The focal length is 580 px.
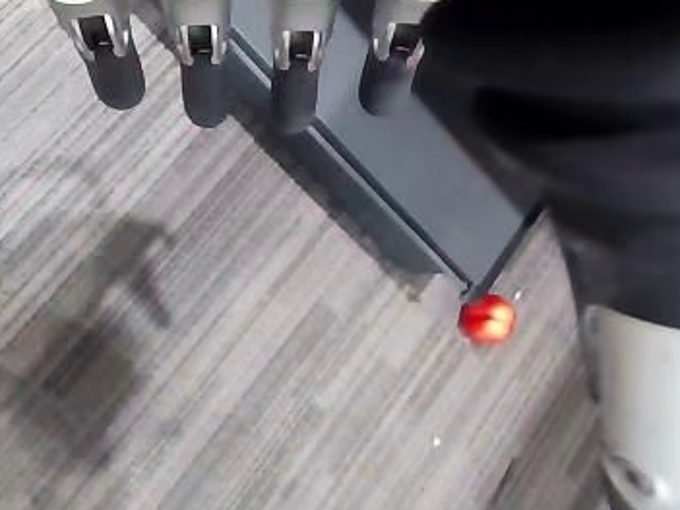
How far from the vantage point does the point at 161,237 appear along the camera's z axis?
59.1 centimetres

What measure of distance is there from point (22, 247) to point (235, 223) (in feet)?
0.70

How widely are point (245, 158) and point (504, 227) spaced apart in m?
0.28

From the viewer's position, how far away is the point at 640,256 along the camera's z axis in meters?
0.08

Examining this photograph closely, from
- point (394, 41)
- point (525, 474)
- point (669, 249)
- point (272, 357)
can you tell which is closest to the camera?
point (669, 249)

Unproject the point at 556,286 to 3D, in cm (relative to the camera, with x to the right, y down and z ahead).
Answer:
(28.4, 4.1, 82.5)

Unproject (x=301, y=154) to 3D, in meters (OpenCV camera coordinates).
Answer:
(-0.041, -0.105, 0.612)

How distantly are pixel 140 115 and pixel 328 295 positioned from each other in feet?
0.93

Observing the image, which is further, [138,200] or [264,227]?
[264,227]

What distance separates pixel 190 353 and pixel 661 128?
0.58 meters

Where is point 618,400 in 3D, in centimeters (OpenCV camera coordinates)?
(4.3, 2.3, 9.9)

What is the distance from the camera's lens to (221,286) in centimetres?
61.9

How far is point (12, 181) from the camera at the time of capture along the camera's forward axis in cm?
52.9

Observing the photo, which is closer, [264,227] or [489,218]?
[489,218]

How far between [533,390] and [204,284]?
46.1 centimetres

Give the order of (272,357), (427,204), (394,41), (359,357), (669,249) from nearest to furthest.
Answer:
(669,249)
(394,41)
(427,204)
(272,357)
(359,357)

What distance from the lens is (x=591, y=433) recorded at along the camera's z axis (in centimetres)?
84.9

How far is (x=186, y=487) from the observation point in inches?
23.49

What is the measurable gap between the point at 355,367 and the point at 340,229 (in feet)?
0.52

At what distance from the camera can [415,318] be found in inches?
28.52

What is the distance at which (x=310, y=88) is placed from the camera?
0.16 metres

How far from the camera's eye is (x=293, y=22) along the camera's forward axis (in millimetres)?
138

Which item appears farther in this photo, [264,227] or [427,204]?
[264,227]
